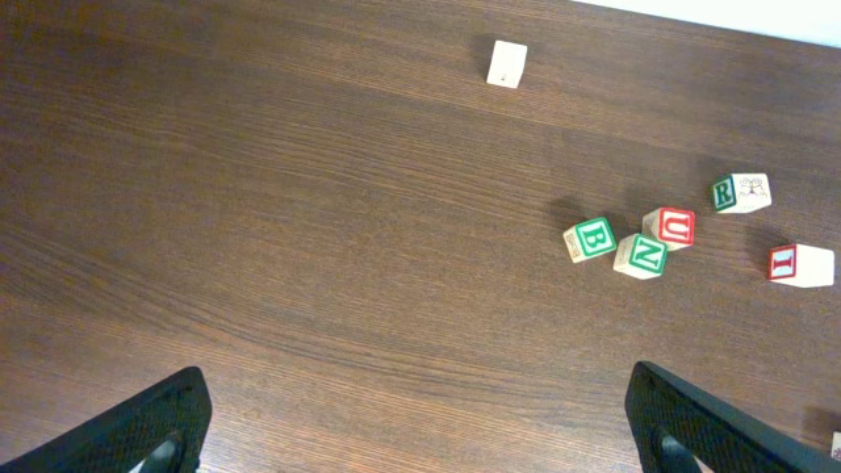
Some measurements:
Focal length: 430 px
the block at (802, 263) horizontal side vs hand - Right.
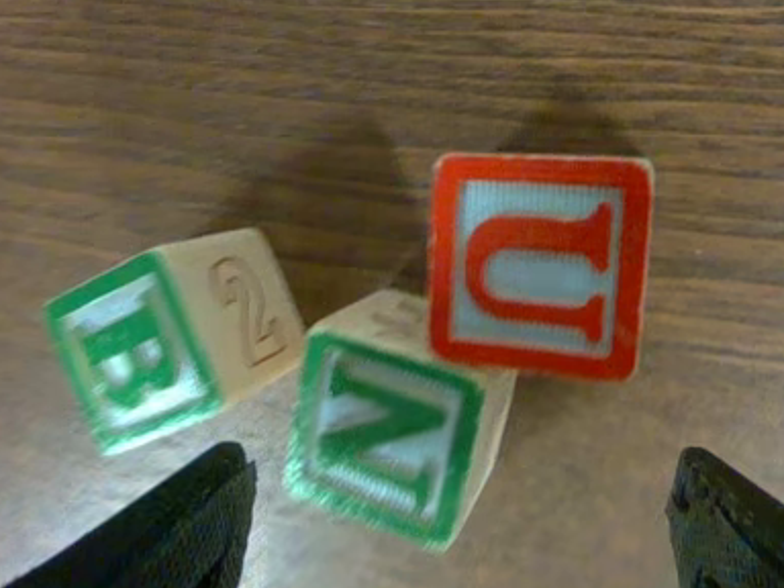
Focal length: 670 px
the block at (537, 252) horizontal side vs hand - Right.
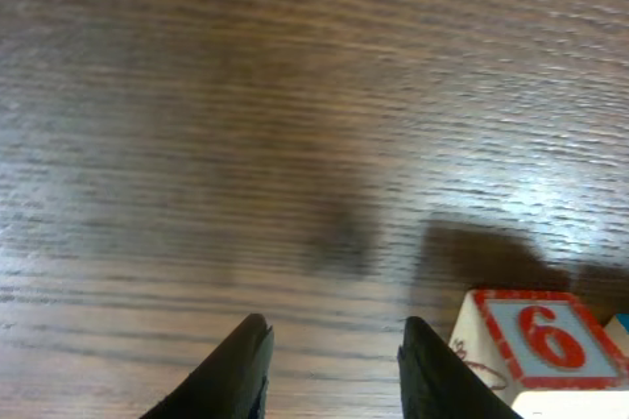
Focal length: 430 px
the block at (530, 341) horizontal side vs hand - Right.
